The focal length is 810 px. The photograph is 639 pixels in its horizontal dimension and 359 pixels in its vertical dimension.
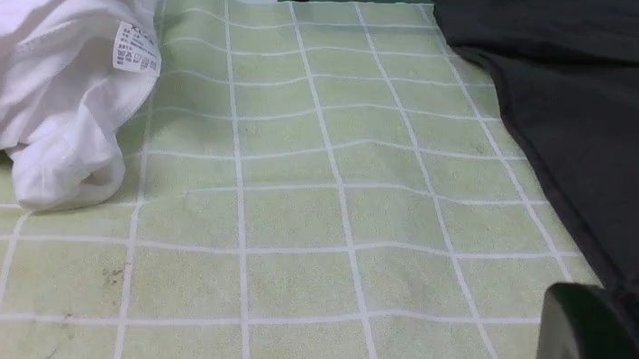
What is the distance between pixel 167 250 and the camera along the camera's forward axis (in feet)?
1.158

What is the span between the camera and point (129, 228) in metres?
0.363

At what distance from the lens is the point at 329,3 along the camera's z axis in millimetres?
585

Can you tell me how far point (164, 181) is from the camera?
15.51 inches

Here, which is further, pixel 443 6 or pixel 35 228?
pixel 443 6

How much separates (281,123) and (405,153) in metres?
0.070

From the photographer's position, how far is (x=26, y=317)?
1.031 feet

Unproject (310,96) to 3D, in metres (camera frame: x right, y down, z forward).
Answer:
(-0.005, -0.048, 0.473)

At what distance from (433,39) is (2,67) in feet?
0.953

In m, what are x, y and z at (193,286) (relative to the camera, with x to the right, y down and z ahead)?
(-0.052, 0.044, 0.337)

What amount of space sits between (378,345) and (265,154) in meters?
0.137

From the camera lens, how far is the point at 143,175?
39.5 centimetres

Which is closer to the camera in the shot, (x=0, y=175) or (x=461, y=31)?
(x=0, y=175)

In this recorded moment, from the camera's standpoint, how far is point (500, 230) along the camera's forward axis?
0.386 m

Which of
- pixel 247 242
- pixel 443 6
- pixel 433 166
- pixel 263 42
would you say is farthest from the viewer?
pixel 443 6

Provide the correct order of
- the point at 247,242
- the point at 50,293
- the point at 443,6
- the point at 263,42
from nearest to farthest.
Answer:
1. the point at 50,293
2. the point at 247,242
3. the point at 263,42
4. the point at 443,6

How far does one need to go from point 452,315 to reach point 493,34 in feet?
0.872

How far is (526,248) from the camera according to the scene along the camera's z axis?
37.7 cm

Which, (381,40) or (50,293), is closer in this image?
(50,293)

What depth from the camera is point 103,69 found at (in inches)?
15.72

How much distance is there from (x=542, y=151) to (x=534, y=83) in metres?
0.076

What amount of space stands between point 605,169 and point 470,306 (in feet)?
0.451

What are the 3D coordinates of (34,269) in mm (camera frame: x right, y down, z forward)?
(-118, 37, 336)
